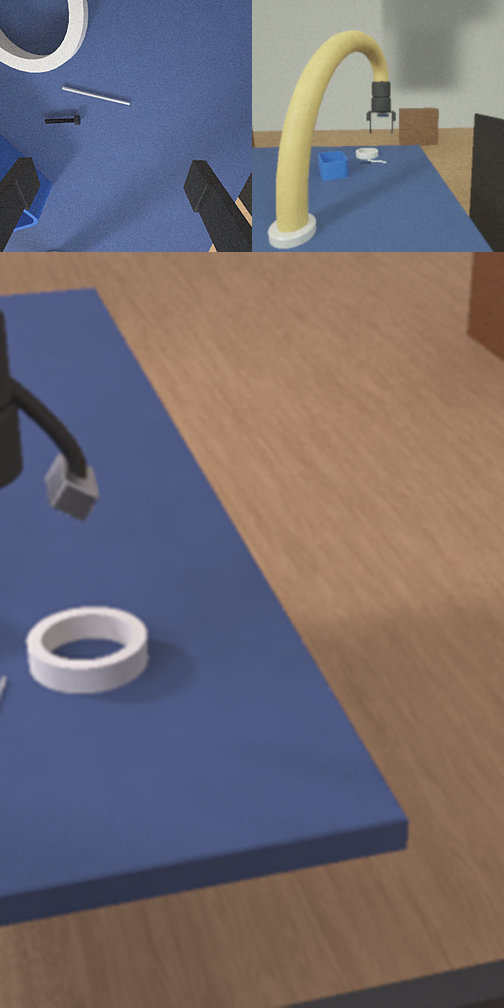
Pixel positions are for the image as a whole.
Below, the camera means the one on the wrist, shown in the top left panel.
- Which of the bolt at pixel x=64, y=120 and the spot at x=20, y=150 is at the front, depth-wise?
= bolt at pixel x=64, y=120
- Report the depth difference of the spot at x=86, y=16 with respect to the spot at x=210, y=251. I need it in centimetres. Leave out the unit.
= -170.2
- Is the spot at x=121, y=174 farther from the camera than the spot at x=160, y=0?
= yes
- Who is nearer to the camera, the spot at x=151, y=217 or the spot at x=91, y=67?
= spot at x=91, y=67
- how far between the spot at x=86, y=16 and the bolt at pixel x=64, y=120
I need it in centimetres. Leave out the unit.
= 10.9
